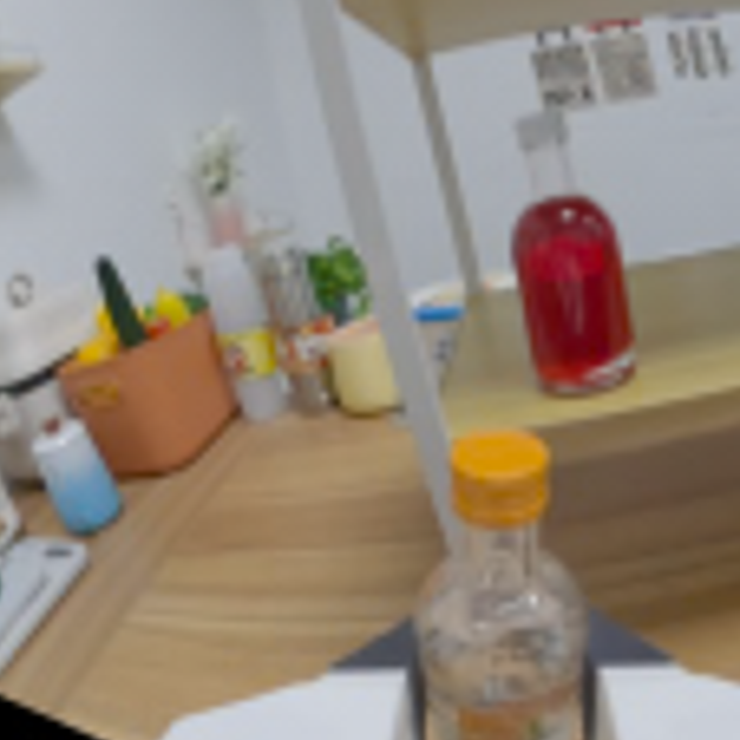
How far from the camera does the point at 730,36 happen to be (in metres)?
1.454

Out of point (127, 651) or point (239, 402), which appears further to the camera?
point (239, 402)

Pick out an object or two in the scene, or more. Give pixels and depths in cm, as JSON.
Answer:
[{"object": "orange basket", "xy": [153, 396], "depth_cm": 61.2}, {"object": "wooden table", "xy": [278, 553], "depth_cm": 44.0}, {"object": "red-liquid bottle", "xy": [573, 297], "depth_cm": 17.8}, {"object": "two-tier wooden shelf", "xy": [736, 350], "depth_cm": 18.3}]

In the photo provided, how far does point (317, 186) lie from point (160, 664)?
1.916m

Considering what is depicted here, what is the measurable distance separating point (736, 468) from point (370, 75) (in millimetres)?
1890

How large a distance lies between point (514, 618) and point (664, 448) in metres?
0.366

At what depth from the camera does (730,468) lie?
35.0cm

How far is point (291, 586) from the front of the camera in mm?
394

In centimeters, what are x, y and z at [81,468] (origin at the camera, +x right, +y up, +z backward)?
(-30.6, -10.4, -53.9)

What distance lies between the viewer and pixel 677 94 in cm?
159.8

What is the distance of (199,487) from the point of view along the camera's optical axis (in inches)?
23.31

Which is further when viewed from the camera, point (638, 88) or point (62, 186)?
point (638, 88)

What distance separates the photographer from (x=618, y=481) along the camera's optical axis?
1.276 feet

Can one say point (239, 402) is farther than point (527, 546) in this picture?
Yes

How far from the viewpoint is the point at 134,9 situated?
3.705 ft

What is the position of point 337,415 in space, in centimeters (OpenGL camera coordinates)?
(-4.0, -5.4, -67.4)

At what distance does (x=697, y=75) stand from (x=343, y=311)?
1.465m

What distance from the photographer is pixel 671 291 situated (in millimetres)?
268
